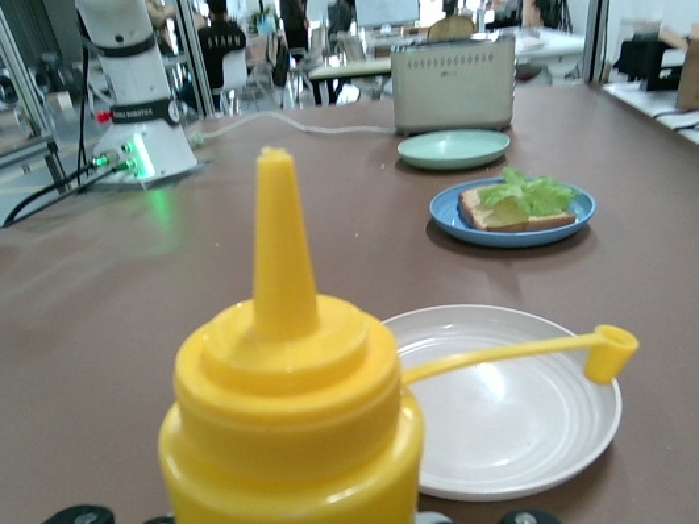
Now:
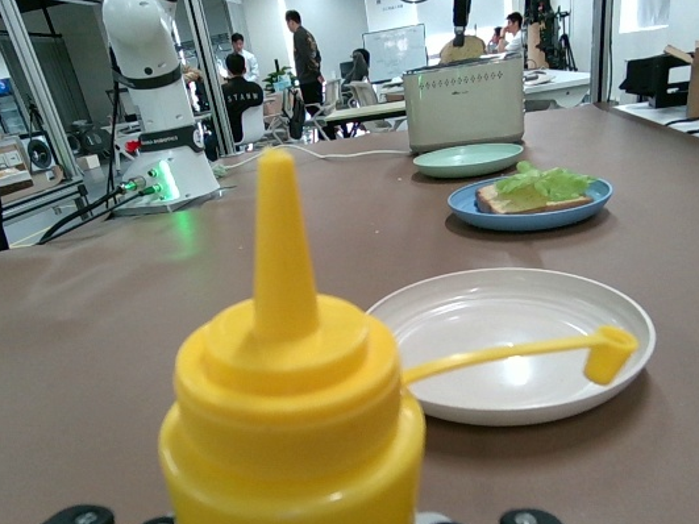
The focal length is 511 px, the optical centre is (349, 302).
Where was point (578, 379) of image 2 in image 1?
[544, 444]
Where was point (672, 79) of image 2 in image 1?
[665, 62]
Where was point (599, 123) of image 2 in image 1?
[588, 108]
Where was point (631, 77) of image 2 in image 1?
[624, 57]
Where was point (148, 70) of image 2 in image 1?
[119, 38]
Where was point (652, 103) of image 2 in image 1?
[643, 85]
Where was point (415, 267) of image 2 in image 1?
[393, 286]
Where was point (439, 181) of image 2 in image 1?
[422, 172]
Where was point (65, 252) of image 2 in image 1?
[33, 239]
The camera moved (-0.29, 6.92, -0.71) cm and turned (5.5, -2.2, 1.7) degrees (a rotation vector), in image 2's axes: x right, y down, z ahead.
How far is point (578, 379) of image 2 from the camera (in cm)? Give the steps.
Same point in image 1: (544, 444)
Lens distortion: small
Corrected for the turn = (544, 444) rotated by (-5.5, 2.2, -1.7) degrees = (579, 495)
Parallax in y = 495 - 379 = 116 px
Pixels from centre = 495 - 302 = 193 px
Depth = (focal length * move down - pixels from centre * move ahead) / parallax = (511 * 6.92 - 193 * (-0.71)) / 116 = (3536.12 - (-137.03)) / 116 = 3673.15 / 116 = 31.7 cm
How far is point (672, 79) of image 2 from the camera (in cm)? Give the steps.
Same point in image 1: (665, 62)
Lens distortion: small
Corrected for the turn = (665, 62) rotated by (-5.5, 2.2, -1.7) degrees = (673, 105)
Parallax in y = 105 - 79 = 26 px
Pixels from centre = 105 - 302 = -197 px
Depth = (focal length * move down - pixels from centre * move ahead) / parallax = (511 * 6.92 - (-197) * (-0.71)) / 26 = (3536.12 - 139.87) / 26 = 3396.25 / 26 = 130.6 cm
